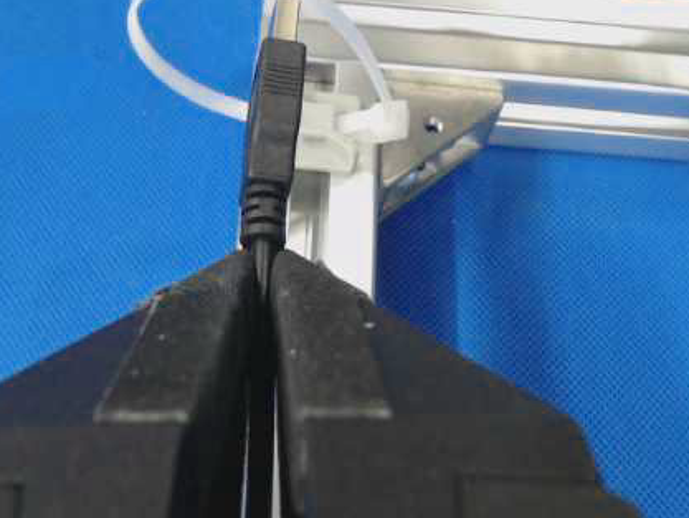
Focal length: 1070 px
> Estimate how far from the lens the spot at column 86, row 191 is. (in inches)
Estimated at 10 in.
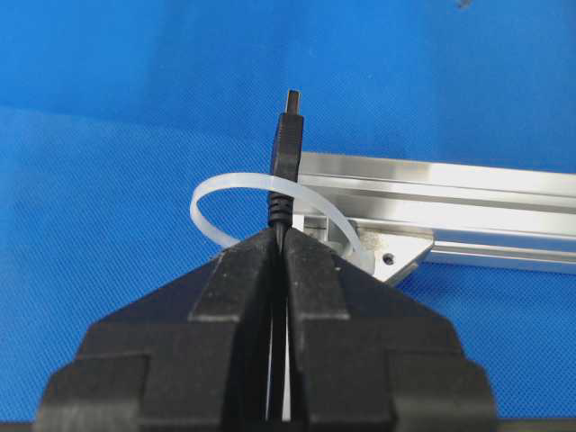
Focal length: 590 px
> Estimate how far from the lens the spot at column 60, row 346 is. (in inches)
Estimated at 8 in.
